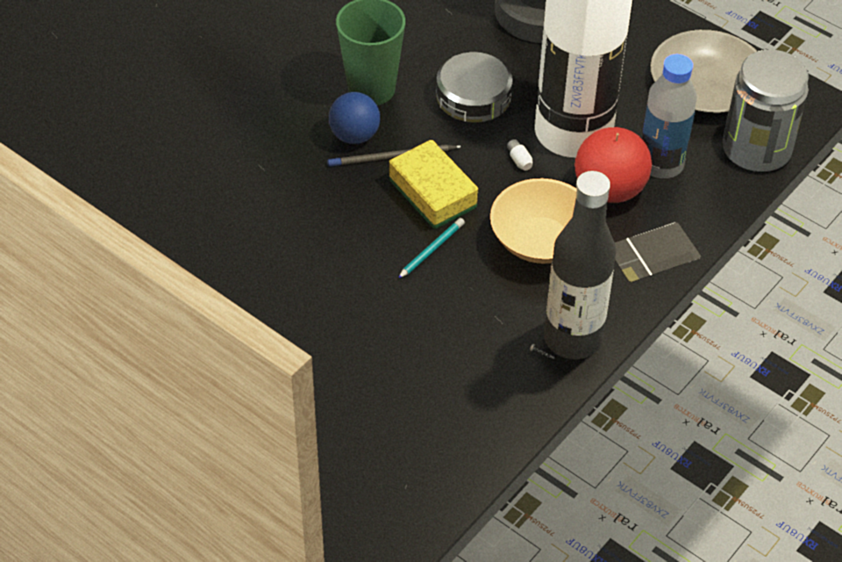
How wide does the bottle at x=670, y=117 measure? 0.05 m.
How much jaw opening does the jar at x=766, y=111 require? 0.08 m.
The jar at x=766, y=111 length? 0.13 m.
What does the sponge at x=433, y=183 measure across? 0.06 m.
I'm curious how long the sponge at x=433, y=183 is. 0.09 m.
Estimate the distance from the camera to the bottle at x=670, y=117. 1.86 m.
